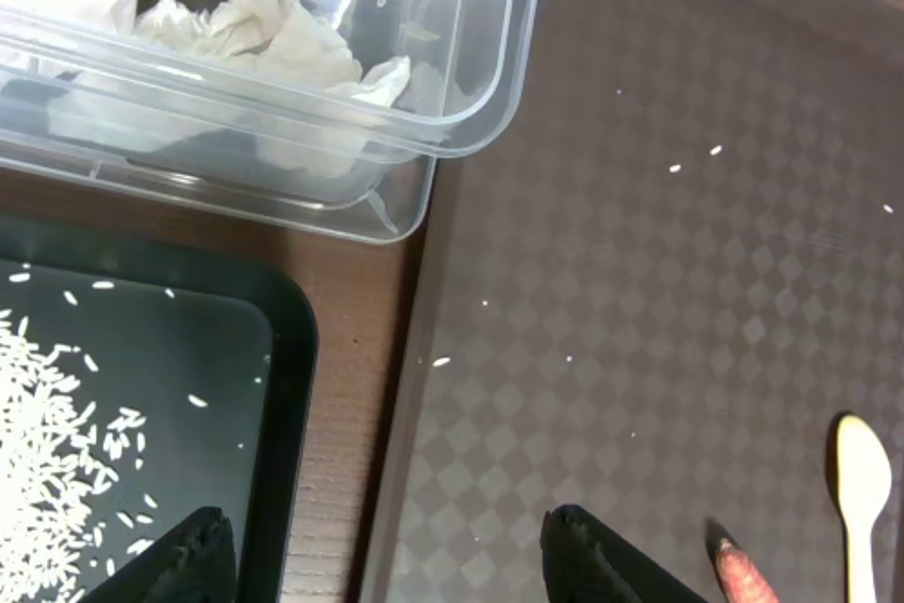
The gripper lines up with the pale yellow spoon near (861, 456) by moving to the right.
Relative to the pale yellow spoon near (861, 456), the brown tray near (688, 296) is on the left in the image.
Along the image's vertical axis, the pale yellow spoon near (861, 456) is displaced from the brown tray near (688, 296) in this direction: down.
